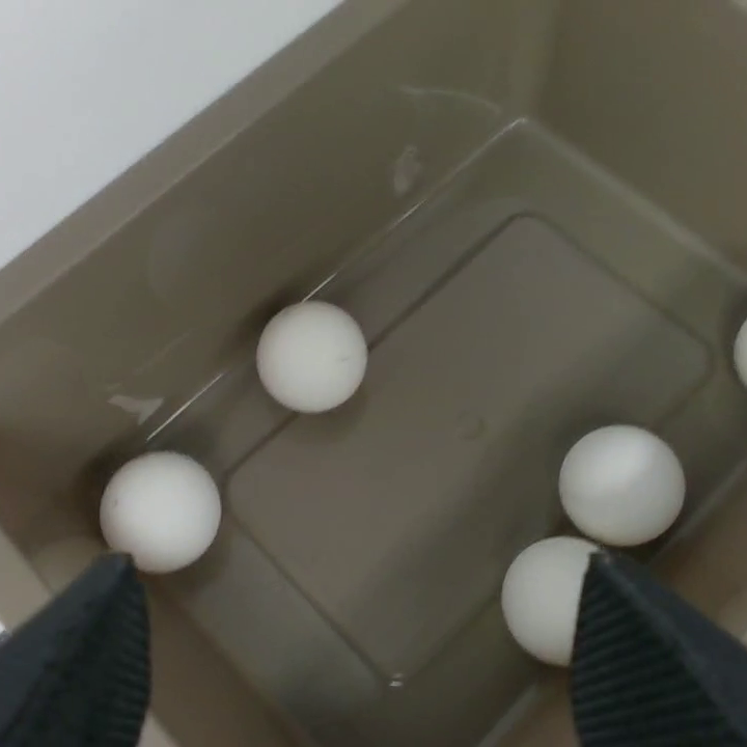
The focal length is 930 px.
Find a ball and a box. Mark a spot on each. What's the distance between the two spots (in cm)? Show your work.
Ball: at (620, 473), depth ≈ 29.9 cm
Box: at (547, 177), depth ≈ 38.8 cm
Offset in the image plane ≈ 11.4 cm
Depth offset = 38.8 − 29.9 = 8.9 cm
Total distance = √(offset in the image plane² + depth offset²) = √(11.4² + 8.9²) = 14.5 cm
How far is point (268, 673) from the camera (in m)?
0.315
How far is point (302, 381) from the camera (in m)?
0.327
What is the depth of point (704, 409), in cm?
34.6
